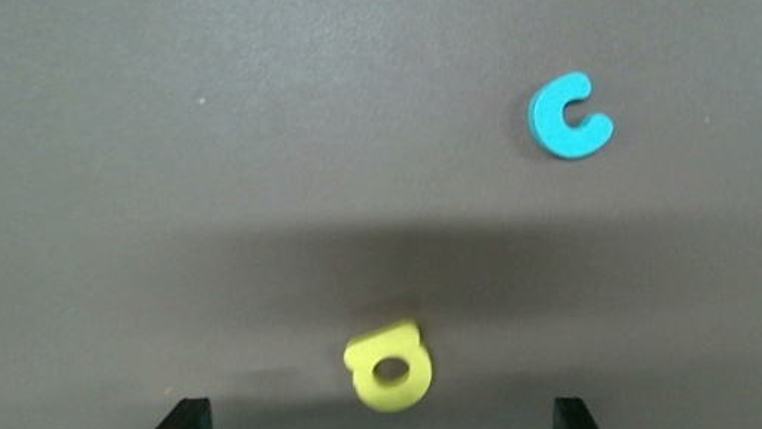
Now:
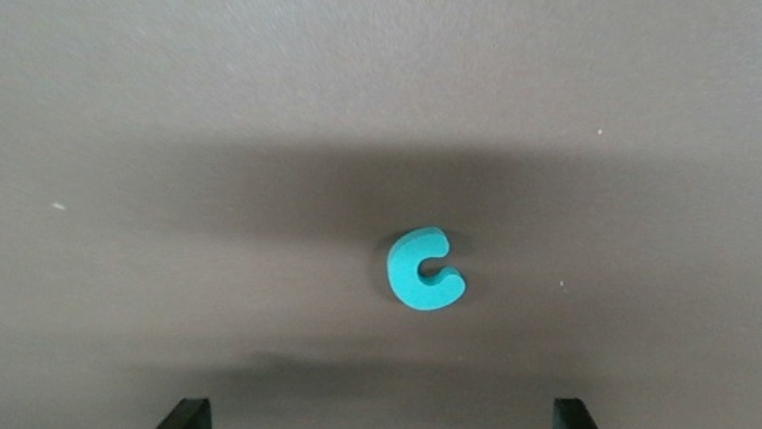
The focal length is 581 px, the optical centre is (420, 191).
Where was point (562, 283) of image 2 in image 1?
[708, 121]
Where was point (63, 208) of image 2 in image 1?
[205, 103]
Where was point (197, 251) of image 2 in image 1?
[338, 131]
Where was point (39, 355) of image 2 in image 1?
[192, 261]
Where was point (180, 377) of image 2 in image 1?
[332, 270]
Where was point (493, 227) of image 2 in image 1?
[629, 70]
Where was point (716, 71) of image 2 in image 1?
out of view
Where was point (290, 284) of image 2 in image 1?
[433, 155]
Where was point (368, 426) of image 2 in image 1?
[529, 304]
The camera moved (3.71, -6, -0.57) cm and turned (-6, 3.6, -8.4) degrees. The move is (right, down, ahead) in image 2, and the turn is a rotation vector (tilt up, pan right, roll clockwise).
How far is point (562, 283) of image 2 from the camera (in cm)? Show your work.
Match in image 1: (708, 121)
Lens distortion: small
Without the rotation = (708, 121) rotated by (6, -3.6, 8.4) degrees = (679, 101)
Disparity in y = 101 − 283 = -182 px
Pixels from centre = 101 − 191 = -90 px
Depth = (focal length × move down − pixels from centre × move ahead) ÷ disparity = (581 × (-6) − (-90) × (-0.57)) ÷ (-182) = (-3486 − 51.3) ÷ (-182) = -3537.3 ÷ (-182) = 19.4 cm
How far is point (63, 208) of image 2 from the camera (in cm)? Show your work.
Match in image 1: (205, 103)
Lens distortion: small
Without the rotation = (205, 103) rotated by (6, -3.6, 8.4) degrees = (177, 1)
Disparity in y = 1 − 208 = -207 px
Pixels from centre = 1 − 191 = -190 px
Depth = (focal length × move down − pixels from centre × move ahead) ÷ disparity = (581 × (-6) − (-190) × (-0.57)) ÷ (-207) = (-3486 − 108.3) ÷ (-207) = -3594.3 ÷ (-207) = 17.4 cm
